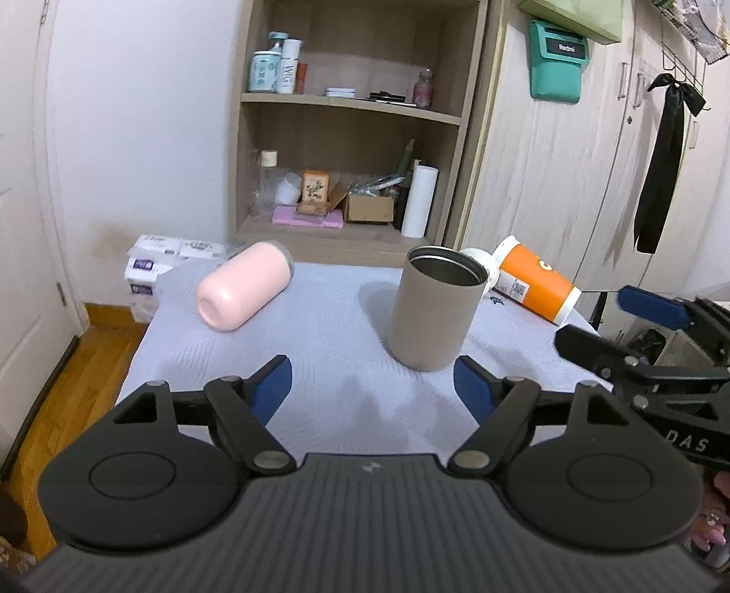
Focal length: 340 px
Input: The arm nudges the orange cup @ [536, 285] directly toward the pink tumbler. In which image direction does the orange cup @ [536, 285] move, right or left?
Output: Left.
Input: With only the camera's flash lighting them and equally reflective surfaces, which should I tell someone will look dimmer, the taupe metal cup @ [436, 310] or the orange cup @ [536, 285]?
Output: The orange cup.
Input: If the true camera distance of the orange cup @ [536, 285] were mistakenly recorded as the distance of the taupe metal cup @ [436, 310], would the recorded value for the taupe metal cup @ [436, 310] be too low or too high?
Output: Too high.
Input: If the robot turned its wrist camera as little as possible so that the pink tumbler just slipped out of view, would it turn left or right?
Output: Right.
